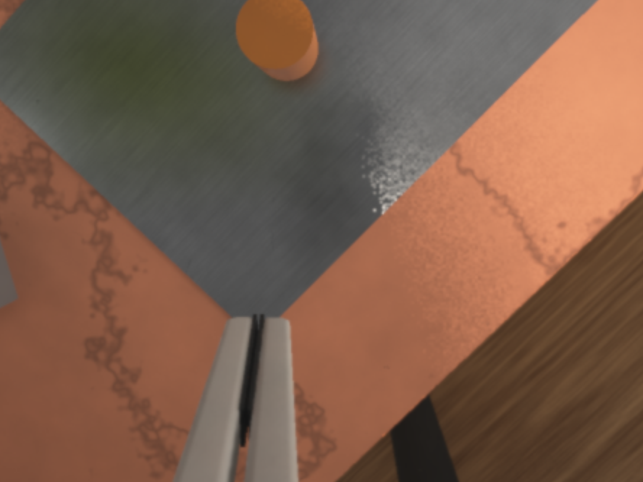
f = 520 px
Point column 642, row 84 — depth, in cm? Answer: 30 centimetres
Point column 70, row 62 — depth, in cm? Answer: 30 centimetres
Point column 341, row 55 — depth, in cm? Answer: 30 centimetres
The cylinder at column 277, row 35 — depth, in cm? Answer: 24 centimetres
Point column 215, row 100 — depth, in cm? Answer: 30 centimetres
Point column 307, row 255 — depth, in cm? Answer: 32 centimetres
